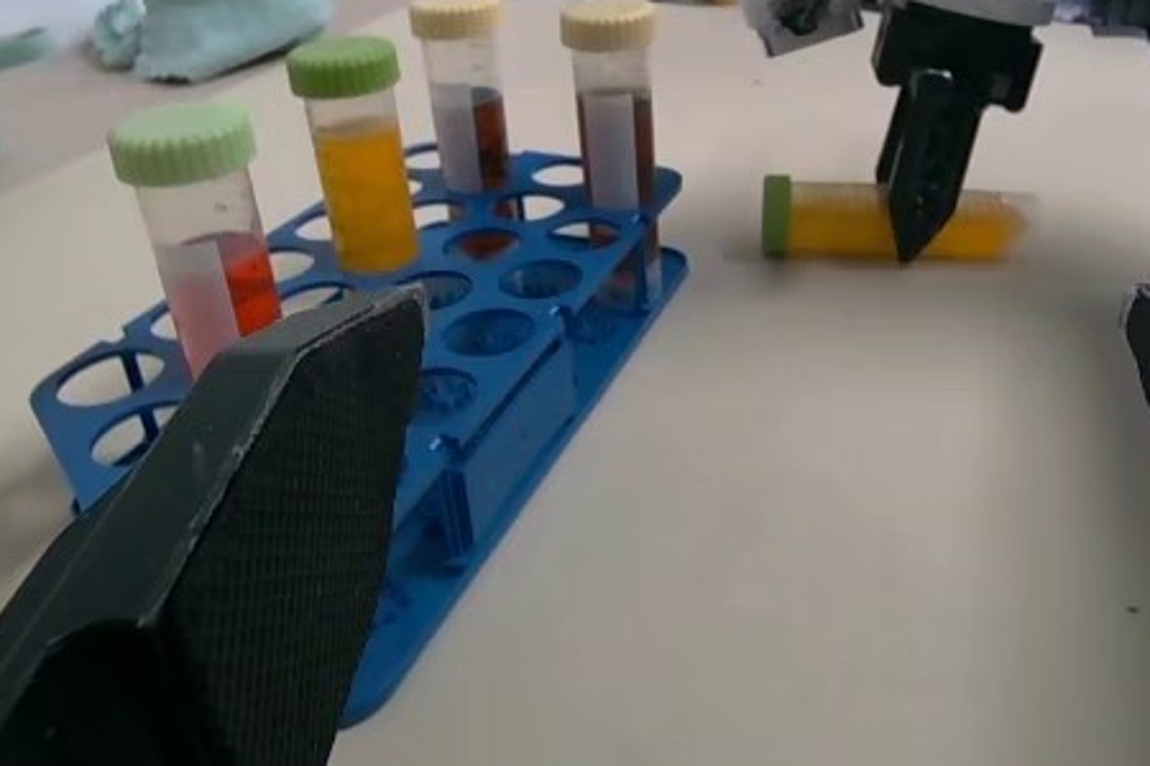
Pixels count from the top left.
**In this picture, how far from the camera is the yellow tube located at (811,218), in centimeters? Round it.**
I'd say 42 cm.

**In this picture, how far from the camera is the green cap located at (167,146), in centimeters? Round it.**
I'd say 25 cm.

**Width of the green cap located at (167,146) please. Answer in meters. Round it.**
Probably around 0.03 m.

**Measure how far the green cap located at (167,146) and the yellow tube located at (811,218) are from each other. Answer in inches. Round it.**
~10 in

